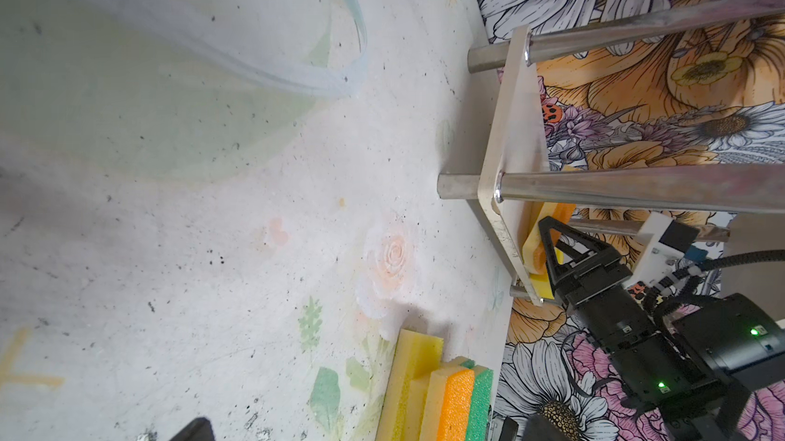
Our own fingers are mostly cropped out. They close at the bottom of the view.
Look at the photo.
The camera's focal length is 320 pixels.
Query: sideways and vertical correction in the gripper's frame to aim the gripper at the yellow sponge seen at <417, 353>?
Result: The gripper should go 1.7 inches right and 5.0 inches down.
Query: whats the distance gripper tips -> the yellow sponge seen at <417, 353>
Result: It's 8.6 inches.
